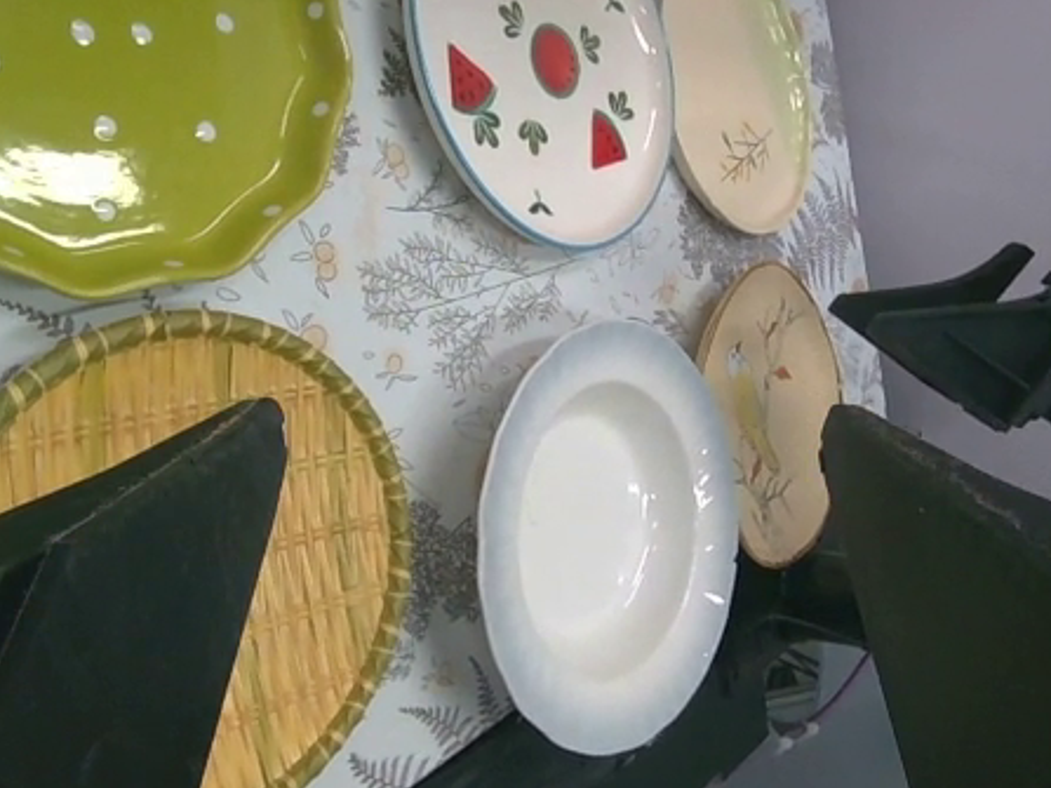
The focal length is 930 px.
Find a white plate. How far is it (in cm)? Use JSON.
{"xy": [607, 504], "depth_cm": 49.6}
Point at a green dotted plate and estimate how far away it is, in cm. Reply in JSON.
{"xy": [90, 50], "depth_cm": 30.6}
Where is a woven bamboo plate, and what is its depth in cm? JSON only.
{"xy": [121, 386], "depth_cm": 29.7}
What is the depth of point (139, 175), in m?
0.315
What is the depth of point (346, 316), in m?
0.388
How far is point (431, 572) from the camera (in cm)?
41.1
